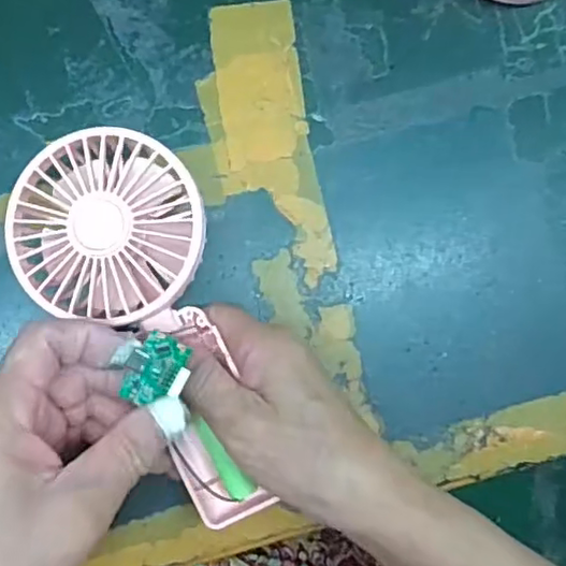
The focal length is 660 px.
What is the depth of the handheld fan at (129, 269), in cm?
28.5
